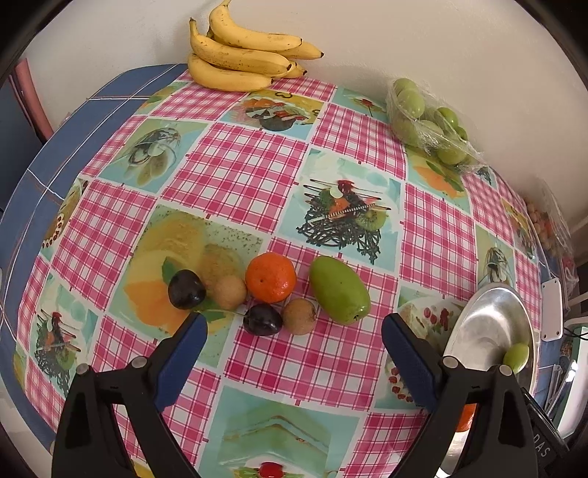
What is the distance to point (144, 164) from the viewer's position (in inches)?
8.23

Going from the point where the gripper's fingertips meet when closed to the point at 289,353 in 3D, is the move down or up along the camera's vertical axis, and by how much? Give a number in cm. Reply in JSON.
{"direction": "down", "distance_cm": 4.3}

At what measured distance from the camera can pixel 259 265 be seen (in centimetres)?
15.6

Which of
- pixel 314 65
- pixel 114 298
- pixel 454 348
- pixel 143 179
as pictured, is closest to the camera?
pixel 114 298

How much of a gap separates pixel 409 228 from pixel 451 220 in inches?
3.10

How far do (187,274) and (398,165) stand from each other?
26.8 cm

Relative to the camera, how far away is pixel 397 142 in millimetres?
280

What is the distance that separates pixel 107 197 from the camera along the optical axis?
0.615ft

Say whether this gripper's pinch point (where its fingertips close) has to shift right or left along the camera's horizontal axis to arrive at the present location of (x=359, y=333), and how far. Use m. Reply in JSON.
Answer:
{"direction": "right", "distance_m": 0.055}

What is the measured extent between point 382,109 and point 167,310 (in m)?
0.42

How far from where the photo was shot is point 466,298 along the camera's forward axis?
0.20 m

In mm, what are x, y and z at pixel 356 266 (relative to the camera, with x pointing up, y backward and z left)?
(-12, -195, -56)

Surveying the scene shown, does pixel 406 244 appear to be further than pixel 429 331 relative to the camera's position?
Yes

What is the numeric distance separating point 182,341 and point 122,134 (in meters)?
0.33

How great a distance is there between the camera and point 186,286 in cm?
15.0

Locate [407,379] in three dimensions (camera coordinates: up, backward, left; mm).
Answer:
(-54, -77, -49)

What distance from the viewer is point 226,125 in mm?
241

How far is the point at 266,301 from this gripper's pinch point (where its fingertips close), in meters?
0.03

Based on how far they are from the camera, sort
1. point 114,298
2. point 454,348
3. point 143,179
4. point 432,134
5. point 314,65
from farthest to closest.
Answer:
1. point 314,65
2. point 432,134
3. point 143,179
4. point 454,348
5. point 114,298

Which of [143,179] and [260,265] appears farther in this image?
[143,179]

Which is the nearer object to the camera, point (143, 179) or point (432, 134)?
point (143, 179)

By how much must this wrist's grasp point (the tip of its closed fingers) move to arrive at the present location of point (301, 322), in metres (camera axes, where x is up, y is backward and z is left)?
(-0.014, -0.020, -0.006)

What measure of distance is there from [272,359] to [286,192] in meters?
0.15

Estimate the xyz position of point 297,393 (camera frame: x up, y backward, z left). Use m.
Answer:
(-0.109, -0.150, -0.003)

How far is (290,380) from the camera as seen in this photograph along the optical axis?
15.4 centimetres

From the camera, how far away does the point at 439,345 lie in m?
0.18

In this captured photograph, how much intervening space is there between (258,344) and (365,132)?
294 millimetres
